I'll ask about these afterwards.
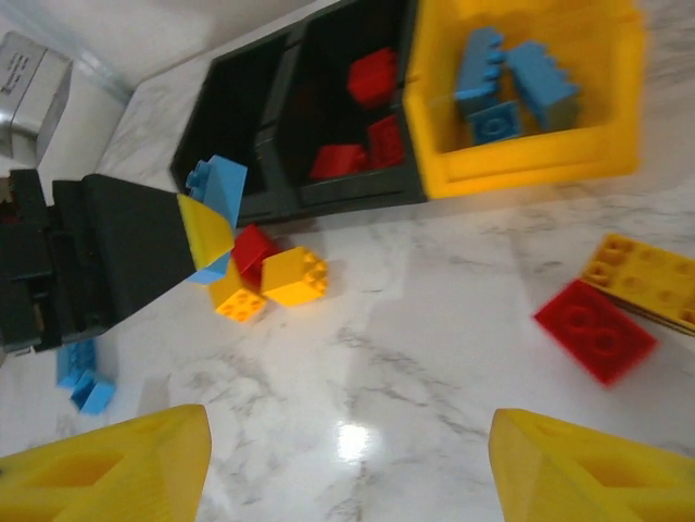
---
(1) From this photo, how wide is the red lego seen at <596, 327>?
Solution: 33 mm
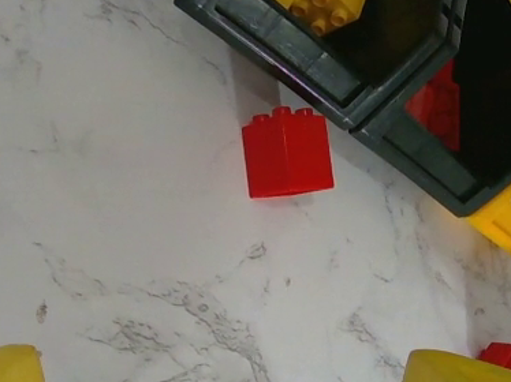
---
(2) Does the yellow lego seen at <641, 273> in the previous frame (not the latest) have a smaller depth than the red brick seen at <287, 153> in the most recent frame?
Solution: Yes
